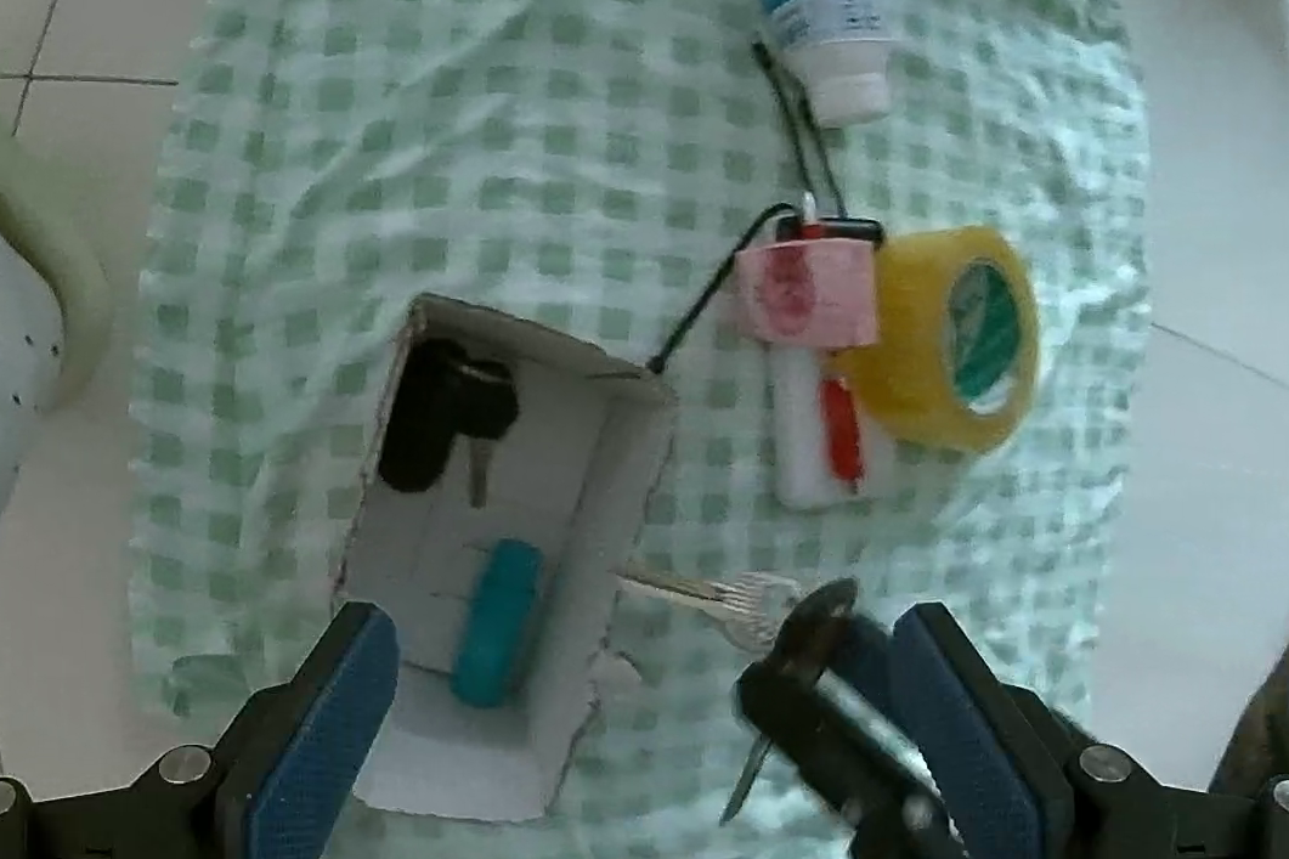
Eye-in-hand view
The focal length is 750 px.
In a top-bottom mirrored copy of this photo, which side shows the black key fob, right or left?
left
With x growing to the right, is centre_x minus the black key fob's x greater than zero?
yes
